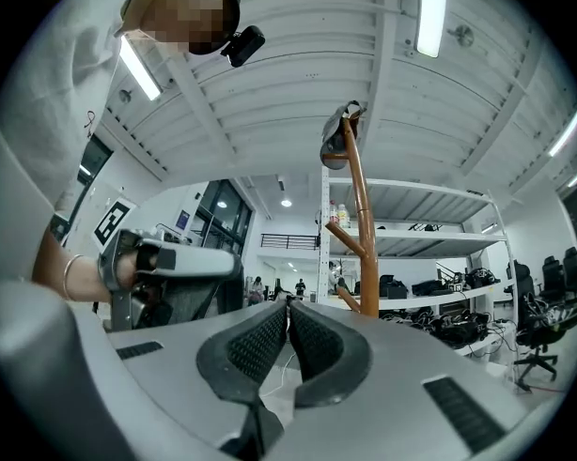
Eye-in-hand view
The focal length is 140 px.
### Find the depth of the point at (208, 228).
423.0 centimetres

### Find the distance between the point at (372, 273) and the camera.
21.9 centimetres

### If I'm looking through this camera, how far away is the point at (363, 119)?
129.9 centimetres

### Work out how far the point at (276, 242) is from the point at (208, 228).
275.7 centimetres

### what is distance of the point at (398, 248) to the camera
102.6 centimetres

### In terms of depth, which comes first from the camera: the point at (276, 242) or the point at (411, 257)?
The point at (411, 257)

### What's the distance to the point at (382, 233) from the camera position?
78.9 centimetres

### Please give distance of the point at (398, 248) from the point at (411, 257).
38.1 centimetres

